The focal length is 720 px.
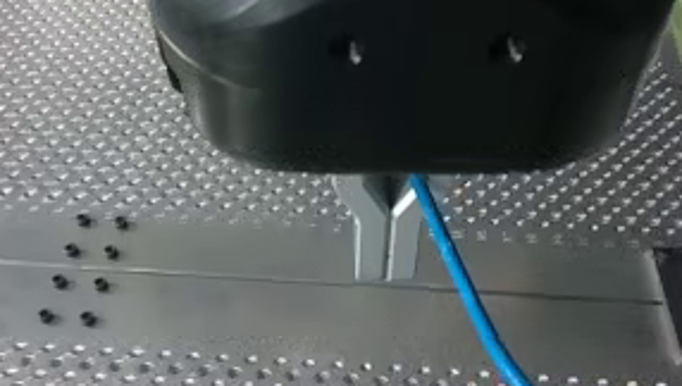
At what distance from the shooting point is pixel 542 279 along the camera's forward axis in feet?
1.806

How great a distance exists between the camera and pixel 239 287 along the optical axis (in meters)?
0.535

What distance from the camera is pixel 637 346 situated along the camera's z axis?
513mm

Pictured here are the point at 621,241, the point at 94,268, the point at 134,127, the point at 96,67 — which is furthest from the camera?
the point at 96,67

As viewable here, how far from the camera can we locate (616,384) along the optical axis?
491 mm

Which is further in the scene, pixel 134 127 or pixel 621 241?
pixel 134 127

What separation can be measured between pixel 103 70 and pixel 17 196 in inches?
6.70

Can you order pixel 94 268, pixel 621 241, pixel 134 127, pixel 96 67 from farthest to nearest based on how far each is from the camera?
pixel 96 67, pixel 134 127, pixel 621 241, pixel 94 268

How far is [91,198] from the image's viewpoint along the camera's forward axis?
0.590m

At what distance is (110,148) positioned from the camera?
2.067 feet

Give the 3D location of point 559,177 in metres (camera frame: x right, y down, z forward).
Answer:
(0.187, -0.013, 0.626)

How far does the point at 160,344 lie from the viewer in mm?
499

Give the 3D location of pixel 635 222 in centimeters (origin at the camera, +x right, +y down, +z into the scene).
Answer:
(23.9, 2.4, 59.3)

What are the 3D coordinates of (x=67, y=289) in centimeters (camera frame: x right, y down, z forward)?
(-20.0, 7.1, 52.7)

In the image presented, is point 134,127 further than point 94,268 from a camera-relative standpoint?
Yes

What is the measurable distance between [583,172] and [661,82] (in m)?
0.163

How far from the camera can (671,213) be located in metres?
0.601

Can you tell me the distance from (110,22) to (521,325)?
0.514 m

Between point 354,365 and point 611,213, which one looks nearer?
point 354,365

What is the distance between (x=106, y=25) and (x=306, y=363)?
0.446 metres

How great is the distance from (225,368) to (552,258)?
26.3cm

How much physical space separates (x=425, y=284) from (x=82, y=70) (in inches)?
15.66

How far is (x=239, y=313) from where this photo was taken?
1.702ft
